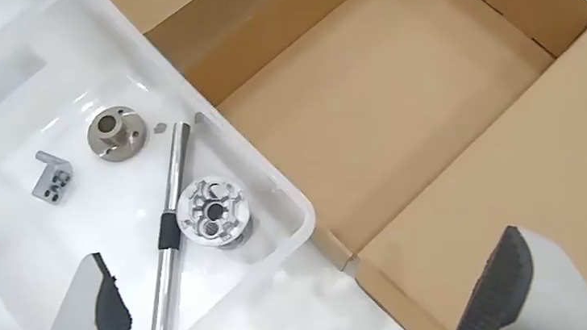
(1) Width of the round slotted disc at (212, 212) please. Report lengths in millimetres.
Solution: about 66 millimetres
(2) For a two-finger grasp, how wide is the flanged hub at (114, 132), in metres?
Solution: about 0.055 metres
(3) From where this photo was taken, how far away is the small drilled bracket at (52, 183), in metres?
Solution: about 0.351 metres
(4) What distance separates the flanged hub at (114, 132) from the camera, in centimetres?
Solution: about 35.4 centimetres
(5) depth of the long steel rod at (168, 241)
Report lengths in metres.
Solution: about 0.342 metres
